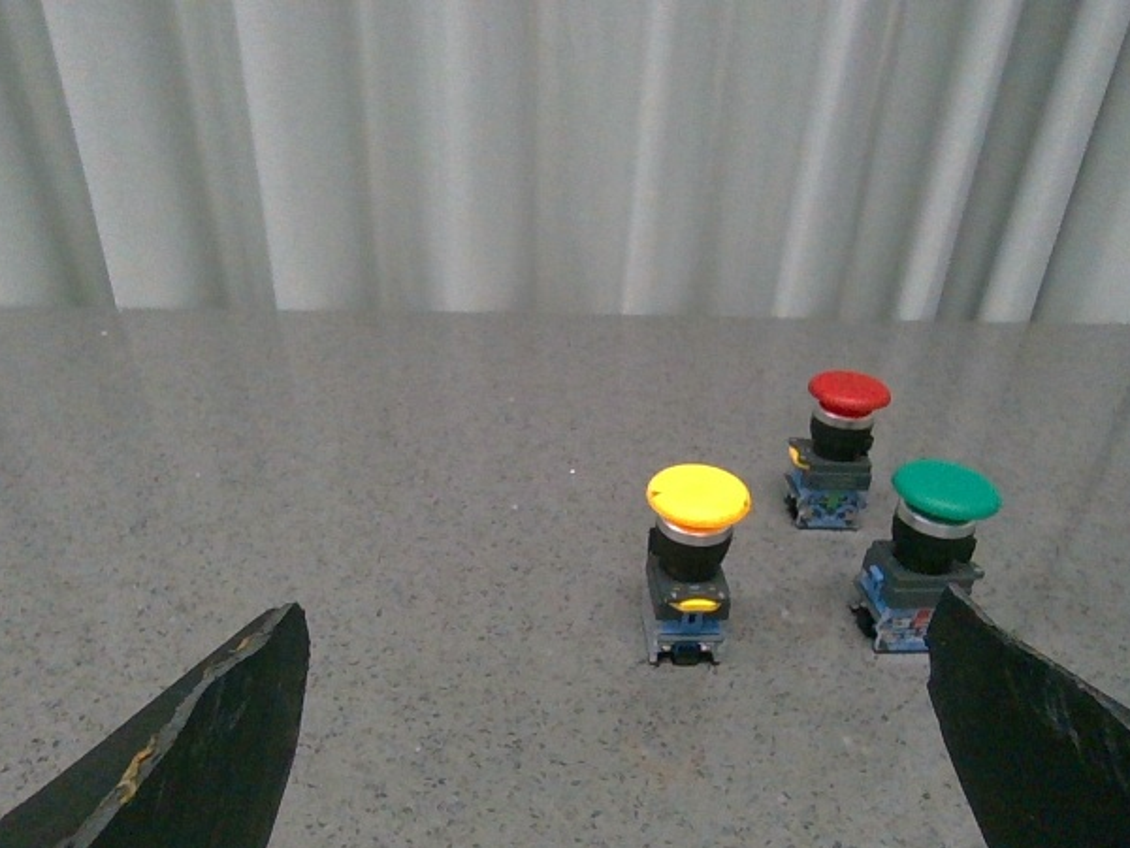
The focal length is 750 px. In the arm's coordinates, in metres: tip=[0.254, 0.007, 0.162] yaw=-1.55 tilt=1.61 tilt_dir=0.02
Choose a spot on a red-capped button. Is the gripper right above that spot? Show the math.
Red-capped button: at (848, 394)
Spot straight below the gripper: below the picture
Offset right in the picture ≈ 0.141 m
Offset up in the picture ≈ 0.250 m
Picture right, in the arm's axes = (cos(yaw), sin(yaw)) = (cos(-1.55), sin(-1.55)) = (0.021, -1.000)
Picture up, in the arm's axes = (-sin(yaw), cos(yaw)) = (1.000, 0.021)
Move = offset right * picture right + offset up * picture up = 0.141 * (0.021, -1.000) + 0.250 * (1.000, 0.021) = (0.253, -0.136) m
Goal = tip + move = (0.254, 0.007) + (0.253, -0.136) = (0.507, -0.129) m
Length of the move = sqrt(0.253^2 + (-0.136)^2) = 0.287 m
Lined up (within 0.02 m)? 0.287 >= 0.02, so no
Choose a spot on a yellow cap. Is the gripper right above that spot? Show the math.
Yellow cap: at (697, 498)
Spot straight below the gripper: below the picture
Offset right in the picture ≈ 0.052 m
Offset up in the picture ≈ 0.159 m
Picture right, in the arm's axes = (cos(yaw), sin(yaw)) = (cos(-1.55), sin(-1.55)) = (0.021, -1.000)
Picture up, in the arm's axes = (-sin(yaw), cos(yaw)) = (1.000, 0.021)
Move = offset right * picture right + offset up * picture up = 0.052 * (0.021, -1.000) + 0.159 * (1.000, 0.021) = (0.160, -0.049) m
Goal = tip + move = (0.254, 0.007) + (0.160, -0.049) = (0.414, -0.042) m
Length of the move = sqrt(0.160^2 + (-0.049)^2) = 0.167 m
Lined up (within 0.02 m)? 0.167 >= 0.02, so no
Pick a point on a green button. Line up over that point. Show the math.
Green button: at (944, 490)
Spot straight below the gripper: below the picture
Offset right in the picture ≈ 0.146 m
Offset up in the picture ≈ 0.164 m
Picture right, in the arm's axes = (cos(yaw), sin(yaw)) = (cos(-1.55), sin(-1.55)) = (0.021, -1.000)
Picture up, in the arm's axes = (-sin(yaw), cos(yaw)) = (1.000, 0.021)
Move = offset right * picture right + offset up * picture up = 0.146 * (0.021, -1.000) + 0.164 * (1.000, 0.021) = (0.167, -0.143) m
Goal = tip + move = (0.254, 0.007) + (0.167, -0.143) = (0.421, -0.136) m
Length of the move = sqrt(0.167^2 + (-0.143)^2) = 0.220 m
Lined up before moving (within 0.02 m)? 0.220 >= 0.02, so no
